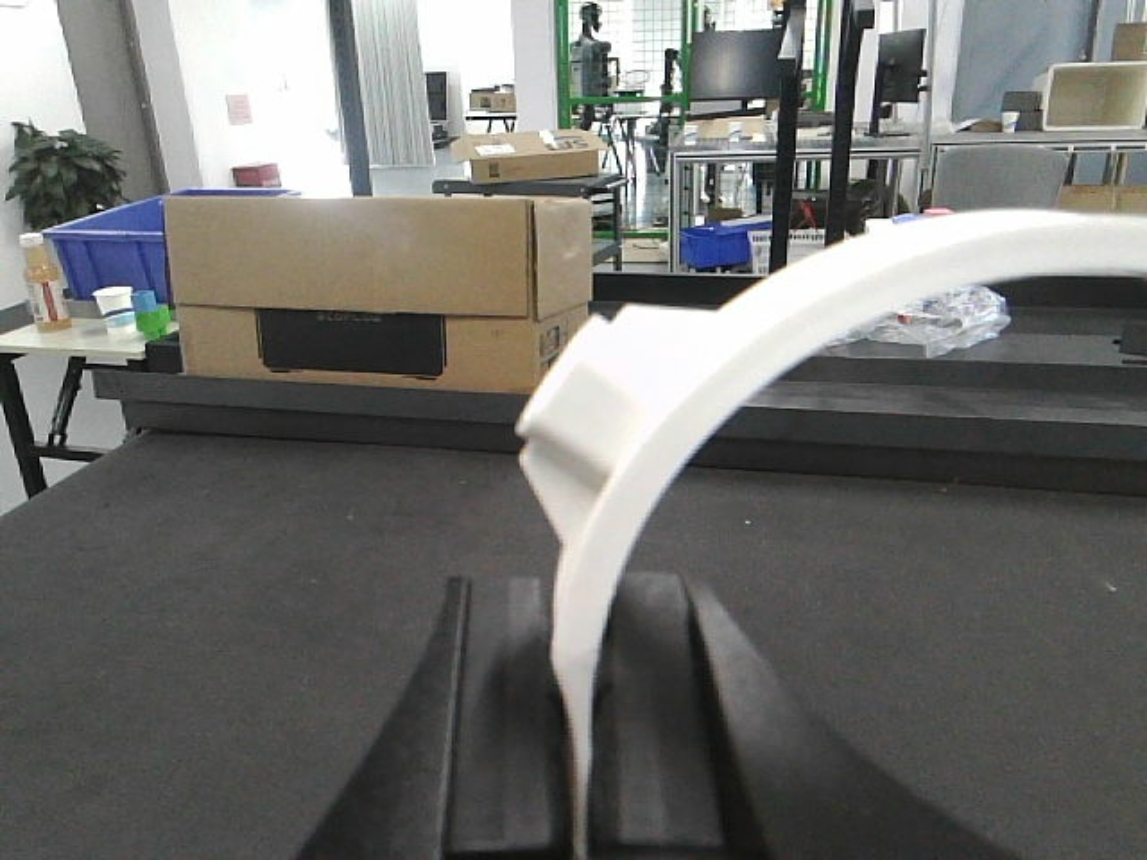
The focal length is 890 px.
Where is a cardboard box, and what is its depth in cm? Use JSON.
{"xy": [459, 294], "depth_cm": 98.2}
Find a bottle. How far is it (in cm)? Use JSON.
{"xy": [45, 287], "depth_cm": 168.2}
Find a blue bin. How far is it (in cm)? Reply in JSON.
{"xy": [104, 249], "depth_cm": 167.6}
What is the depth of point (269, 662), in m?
0.691
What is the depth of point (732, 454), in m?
0.948
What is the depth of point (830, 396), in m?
1.095
